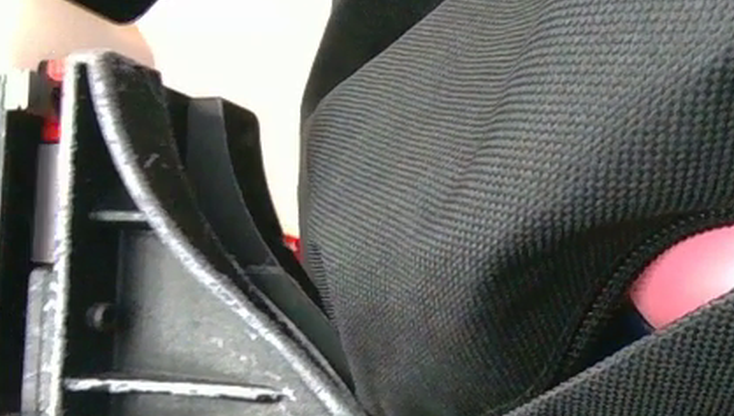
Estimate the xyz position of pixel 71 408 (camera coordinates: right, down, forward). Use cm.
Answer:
(-6.7, 4.6, 17.8)

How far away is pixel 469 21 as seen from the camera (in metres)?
0.148

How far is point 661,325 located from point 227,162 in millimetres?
137

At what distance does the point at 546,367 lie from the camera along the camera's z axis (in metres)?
0.116

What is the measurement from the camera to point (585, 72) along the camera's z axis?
0.311ft

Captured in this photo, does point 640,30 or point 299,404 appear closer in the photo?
point 640,30

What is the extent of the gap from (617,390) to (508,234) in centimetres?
2.5

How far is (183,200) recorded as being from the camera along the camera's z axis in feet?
0.615

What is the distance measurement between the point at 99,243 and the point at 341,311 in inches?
2.49

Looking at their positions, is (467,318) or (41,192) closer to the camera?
(467,318)

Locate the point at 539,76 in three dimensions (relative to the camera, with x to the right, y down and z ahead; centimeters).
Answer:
(2.4, -1.8, 10.5)

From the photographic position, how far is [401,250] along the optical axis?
0.134m

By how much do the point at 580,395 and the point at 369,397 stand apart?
7.0 centimetres

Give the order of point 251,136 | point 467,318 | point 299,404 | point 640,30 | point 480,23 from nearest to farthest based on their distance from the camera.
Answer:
1. point 640,30
2. point 467,318
3. point 480,23
4. point 299,404
5. point 251,136

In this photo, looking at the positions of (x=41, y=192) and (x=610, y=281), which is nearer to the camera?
(x=610, y=281)

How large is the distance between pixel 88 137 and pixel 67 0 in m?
0.049

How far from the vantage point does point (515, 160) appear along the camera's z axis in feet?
0.345

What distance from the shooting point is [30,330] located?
0.605 ft

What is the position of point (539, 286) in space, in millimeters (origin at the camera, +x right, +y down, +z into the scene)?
(25, 11, 105)

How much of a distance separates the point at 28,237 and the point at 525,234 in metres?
0.132

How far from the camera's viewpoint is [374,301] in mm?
143

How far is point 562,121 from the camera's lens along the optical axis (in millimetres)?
97

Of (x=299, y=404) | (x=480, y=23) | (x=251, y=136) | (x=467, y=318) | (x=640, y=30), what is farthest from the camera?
(x=251, y=136)
